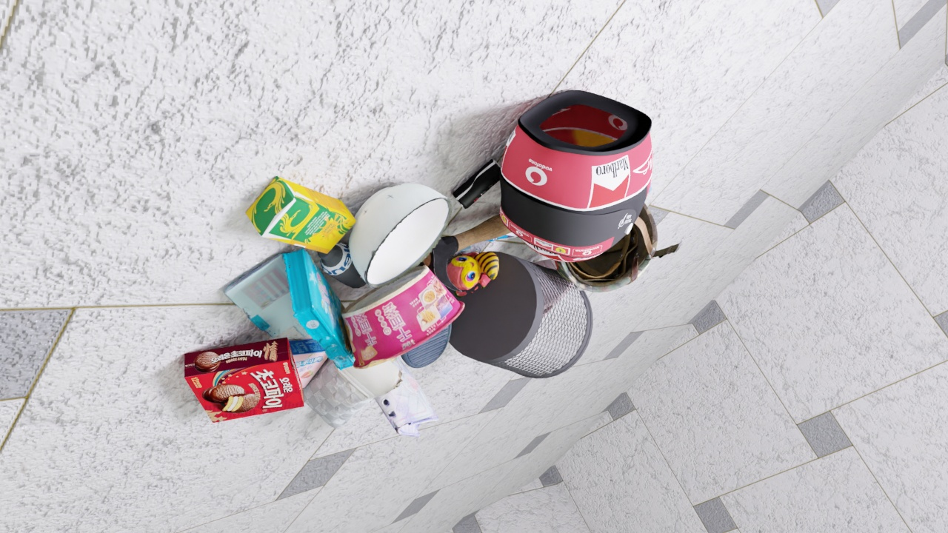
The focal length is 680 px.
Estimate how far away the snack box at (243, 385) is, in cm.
96.0
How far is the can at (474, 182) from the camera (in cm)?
99.7
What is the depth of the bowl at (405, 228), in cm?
89.3
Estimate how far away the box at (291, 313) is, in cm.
93.2
